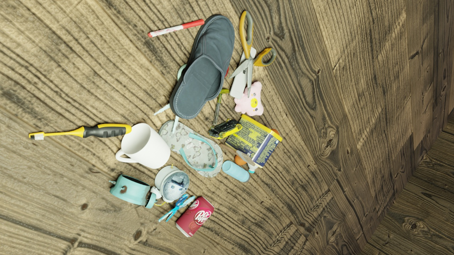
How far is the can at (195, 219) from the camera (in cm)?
96.0
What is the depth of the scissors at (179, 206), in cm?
90.2
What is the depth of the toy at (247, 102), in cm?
93.3
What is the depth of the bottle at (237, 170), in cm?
103.3
